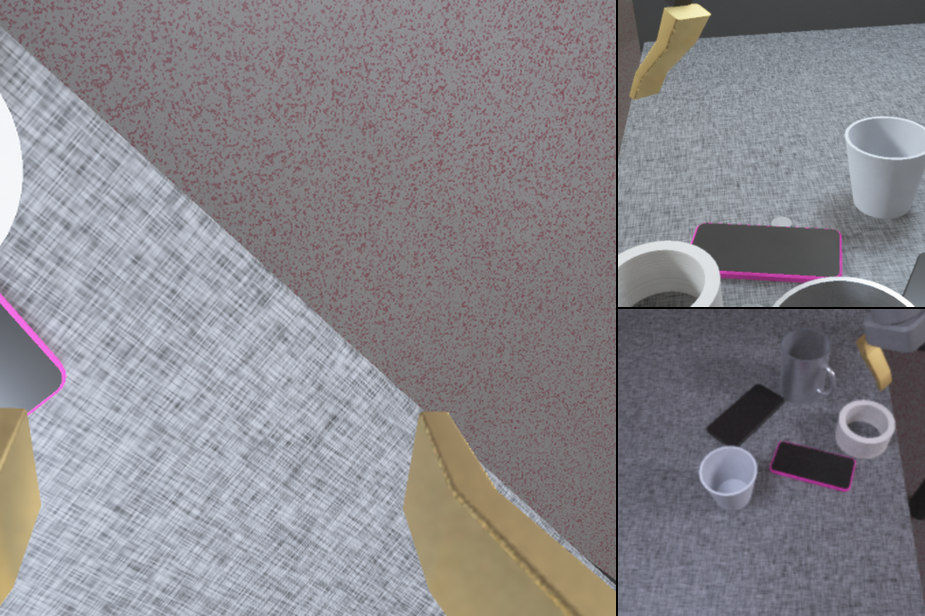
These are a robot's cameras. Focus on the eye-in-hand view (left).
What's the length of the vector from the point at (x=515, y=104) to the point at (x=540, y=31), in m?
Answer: About 0.127 m, straight-line.
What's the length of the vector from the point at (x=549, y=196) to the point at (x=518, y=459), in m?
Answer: About 0.593 m, straight-line.
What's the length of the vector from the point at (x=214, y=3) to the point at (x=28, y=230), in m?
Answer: About 0.802 m, straight-line.
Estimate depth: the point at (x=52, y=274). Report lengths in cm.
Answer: 29.3 cm from the camera.
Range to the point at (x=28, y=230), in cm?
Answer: Around 28.3 cm.
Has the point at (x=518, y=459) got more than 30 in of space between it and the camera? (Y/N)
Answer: Y
